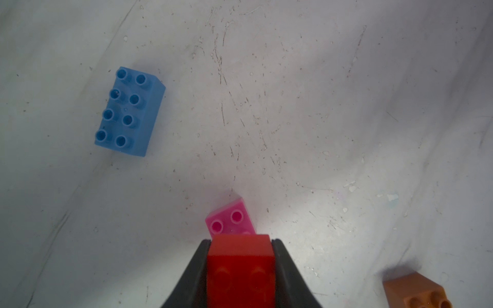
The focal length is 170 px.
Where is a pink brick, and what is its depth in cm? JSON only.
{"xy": [228, 220], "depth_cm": 13.3}
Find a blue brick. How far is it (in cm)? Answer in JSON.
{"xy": [124, 133], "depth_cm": 13.7}
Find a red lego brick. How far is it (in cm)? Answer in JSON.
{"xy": [240, 257], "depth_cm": 8.1}
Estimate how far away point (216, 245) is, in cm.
9.0
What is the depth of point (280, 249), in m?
0.084
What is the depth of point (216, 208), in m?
0.149
